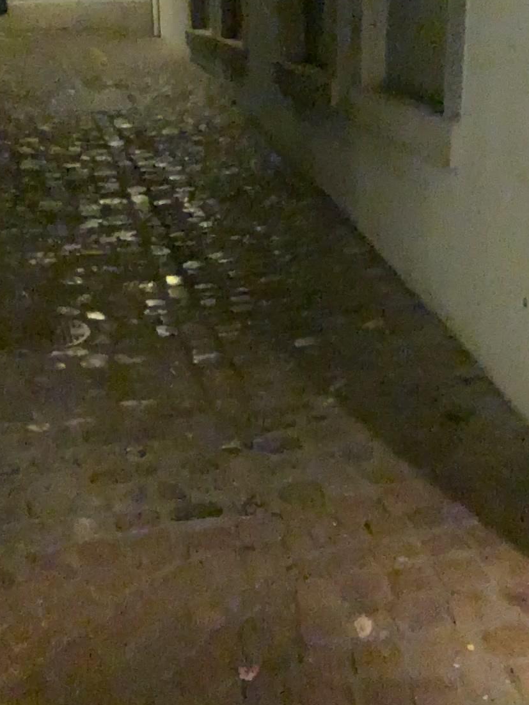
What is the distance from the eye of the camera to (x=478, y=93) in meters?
2.78

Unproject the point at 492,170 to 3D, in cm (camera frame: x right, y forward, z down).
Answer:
(62, 273, -49)

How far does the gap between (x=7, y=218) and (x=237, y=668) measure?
2.86 metres

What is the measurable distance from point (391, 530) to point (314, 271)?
1.61m

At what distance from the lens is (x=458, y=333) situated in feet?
10.2

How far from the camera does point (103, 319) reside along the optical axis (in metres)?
3.30

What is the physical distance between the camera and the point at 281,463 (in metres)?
2.52

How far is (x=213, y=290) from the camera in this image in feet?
11.7

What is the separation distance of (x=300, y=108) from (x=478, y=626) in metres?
3.35

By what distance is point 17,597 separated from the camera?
2.00m

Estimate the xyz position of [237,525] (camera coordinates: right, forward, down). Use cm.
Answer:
(-6, 228, 38)

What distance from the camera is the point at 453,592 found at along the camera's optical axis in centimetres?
204

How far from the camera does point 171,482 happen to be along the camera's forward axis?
2.43m

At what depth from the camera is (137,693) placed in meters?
1.79

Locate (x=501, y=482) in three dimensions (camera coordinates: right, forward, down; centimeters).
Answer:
(56, 241, 30)
